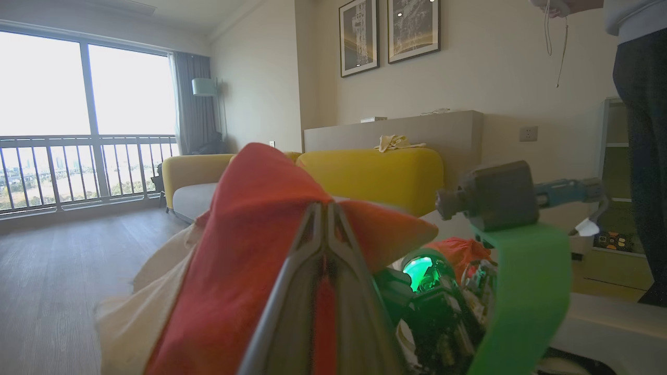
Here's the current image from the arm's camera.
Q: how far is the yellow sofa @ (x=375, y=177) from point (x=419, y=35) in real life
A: 1.18 metres.
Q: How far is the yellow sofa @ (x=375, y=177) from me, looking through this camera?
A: 1.54 metres.
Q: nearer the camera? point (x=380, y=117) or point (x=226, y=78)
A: Point (x=380, y=117).
